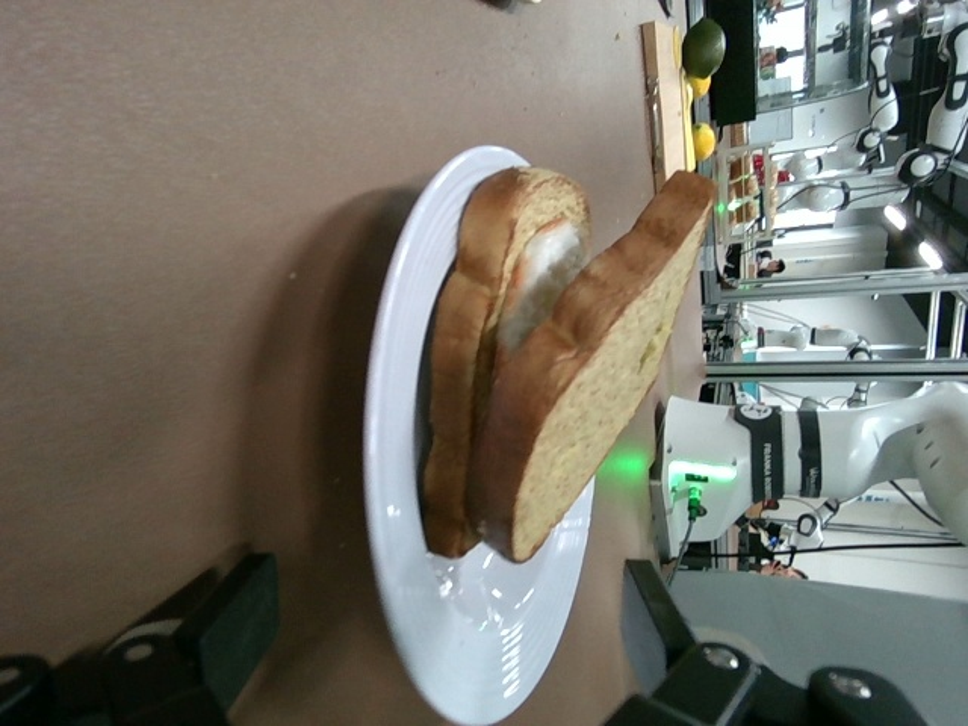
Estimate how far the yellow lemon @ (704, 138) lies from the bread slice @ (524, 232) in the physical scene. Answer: approx. 1027 mm
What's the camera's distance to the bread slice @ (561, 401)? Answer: approx. 173 mm
